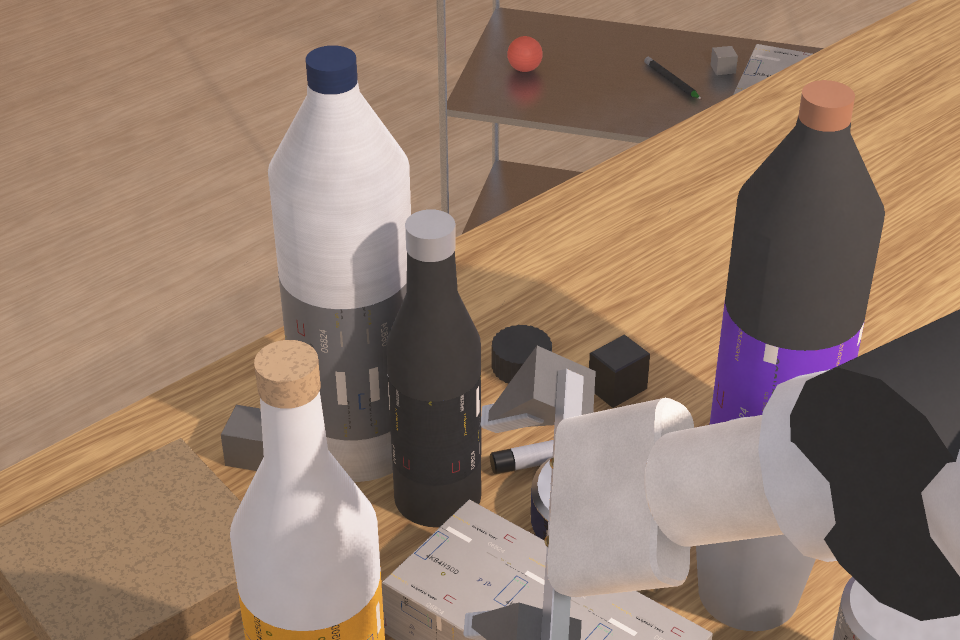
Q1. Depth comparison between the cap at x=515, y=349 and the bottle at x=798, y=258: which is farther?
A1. the cap

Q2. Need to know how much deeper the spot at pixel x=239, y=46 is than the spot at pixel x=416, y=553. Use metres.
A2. 2.363m

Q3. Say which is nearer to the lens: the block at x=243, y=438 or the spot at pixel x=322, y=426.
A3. the spot at pixel x=322, y=426

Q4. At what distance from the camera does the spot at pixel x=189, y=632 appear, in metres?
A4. 1.006m

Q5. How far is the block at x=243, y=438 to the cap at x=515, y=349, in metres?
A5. 0.216m

